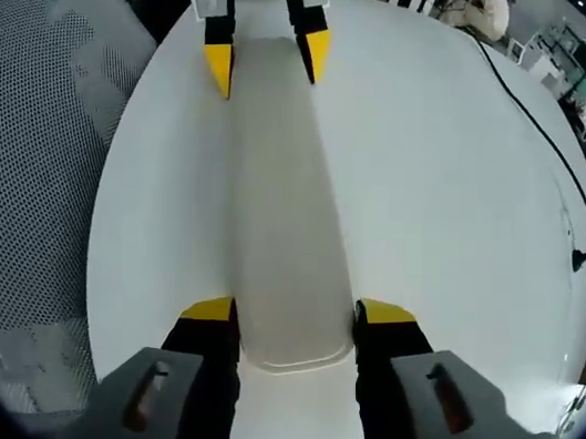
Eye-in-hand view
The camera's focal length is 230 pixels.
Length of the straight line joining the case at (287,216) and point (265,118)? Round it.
About 0.06 meters

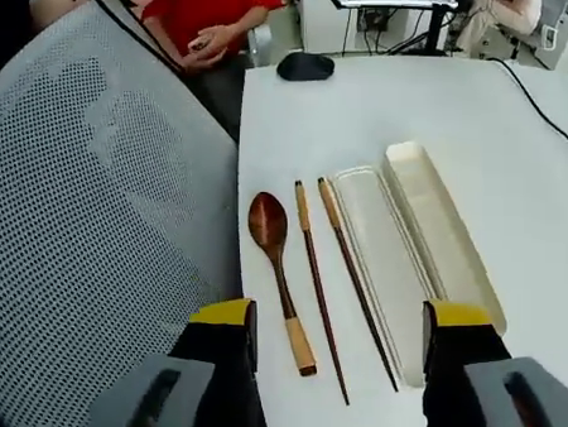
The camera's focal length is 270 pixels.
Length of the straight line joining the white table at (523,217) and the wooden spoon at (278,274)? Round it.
About 0.30 meters

